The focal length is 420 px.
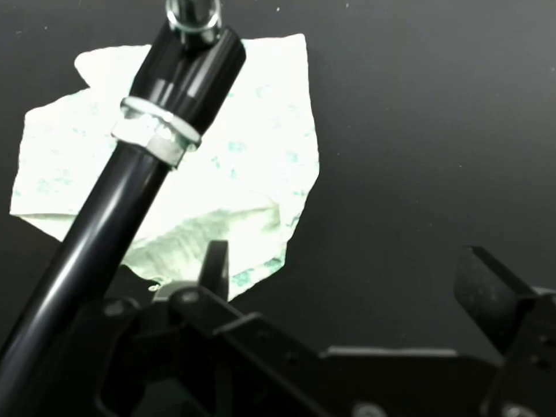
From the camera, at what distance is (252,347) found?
0.088 meters

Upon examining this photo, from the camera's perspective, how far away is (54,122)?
10.75 inches

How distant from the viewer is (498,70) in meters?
0.299

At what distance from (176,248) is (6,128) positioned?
142 millimetres

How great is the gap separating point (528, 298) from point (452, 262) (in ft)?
0.701

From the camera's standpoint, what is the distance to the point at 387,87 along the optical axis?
0.973 feet

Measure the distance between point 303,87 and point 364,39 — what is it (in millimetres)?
59

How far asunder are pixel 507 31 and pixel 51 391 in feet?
1.084

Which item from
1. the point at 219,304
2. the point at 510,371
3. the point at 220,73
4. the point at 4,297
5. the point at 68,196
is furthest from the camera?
the point at 4,297

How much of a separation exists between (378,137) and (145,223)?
6.69 inches

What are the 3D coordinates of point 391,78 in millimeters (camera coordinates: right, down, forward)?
(78, -89, 295)

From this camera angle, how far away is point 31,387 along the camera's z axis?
126 millimetres

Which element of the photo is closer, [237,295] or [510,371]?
[510,371]

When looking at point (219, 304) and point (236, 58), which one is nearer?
point (219, 304)

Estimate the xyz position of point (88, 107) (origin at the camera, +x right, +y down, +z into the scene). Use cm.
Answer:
(-12.2, -6.5, 27.2)

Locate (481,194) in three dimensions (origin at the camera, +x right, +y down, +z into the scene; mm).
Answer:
(150, -10, 319)

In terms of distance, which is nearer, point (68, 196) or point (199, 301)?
point (199, 301)

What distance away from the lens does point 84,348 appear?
9.2 centimetres

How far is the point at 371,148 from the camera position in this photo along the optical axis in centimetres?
30.5

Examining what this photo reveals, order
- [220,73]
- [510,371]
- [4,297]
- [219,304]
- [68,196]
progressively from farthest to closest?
[4,297]
[68,196]
[220,73]
[219,304]
[510,371]

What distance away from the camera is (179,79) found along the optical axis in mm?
136

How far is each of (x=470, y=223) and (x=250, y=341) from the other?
279 mm

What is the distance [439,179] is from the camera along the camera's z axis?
1.032ft
